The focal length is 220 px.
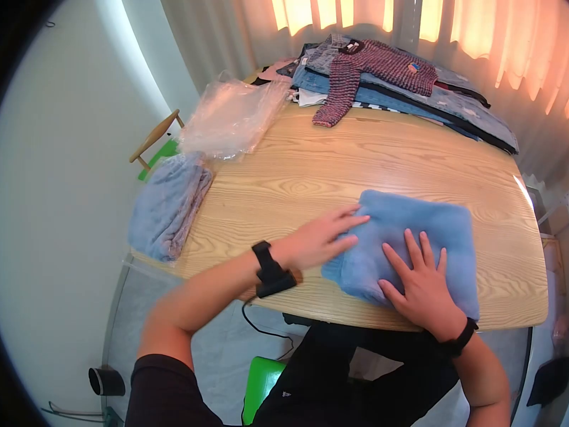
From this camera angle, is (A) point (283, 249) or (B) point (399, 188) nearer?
(A) point (283, 249)

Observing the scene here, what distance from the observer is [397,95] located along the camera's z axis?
0.597m

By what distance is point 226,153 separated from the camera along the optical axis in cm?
60.0

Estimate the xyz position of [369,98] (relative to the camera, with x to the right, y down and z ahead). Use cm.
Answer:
(28.2, -40.7, 64.9)

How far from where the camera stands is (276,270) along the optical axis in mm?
323

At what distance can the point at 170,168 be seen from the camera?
21.69 inches

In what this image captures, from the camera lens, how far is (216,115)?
680 mm

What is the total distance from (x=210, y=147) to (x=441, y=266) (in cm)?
64.2

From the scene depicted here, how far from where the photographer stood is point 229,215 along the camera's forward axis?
0.519 m

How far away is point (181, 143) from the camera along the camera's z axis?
65.6cm

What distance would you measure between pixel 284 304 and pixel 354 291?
14.2 centimetres

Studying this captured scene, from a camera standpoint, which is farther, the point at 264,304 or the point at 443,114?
the point at 443,114

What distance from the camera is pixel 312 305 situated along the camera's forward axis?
37.0 centimetres

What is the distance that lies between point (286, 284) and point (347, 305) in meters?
0.116

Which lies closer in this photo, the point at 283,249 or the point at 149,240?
the point at 283,249

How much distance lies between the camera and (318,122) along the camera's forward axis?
24.52 inches

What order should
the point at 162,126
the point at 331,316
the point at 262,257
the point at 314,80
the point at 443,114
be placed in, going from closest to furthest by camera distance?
the point at 262,257
the point at 331,316
the point at 443,114
the point at 314,80
the point at 162,126

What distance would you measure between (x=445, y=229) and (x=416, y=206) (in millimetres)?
70

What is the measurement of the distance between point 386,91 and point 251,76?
77.3 centimetres

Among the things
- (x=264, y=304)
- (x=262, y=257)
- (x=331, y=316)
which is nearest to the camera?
(x=262, y=257)

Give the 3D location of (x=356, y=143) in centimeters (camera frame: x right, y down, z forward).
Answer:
(19.4, -19.3, 55.7)

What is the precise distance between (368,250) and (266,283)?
176mm

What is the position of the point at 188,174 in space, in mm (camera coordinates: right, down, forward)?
(-255, -102, 532)
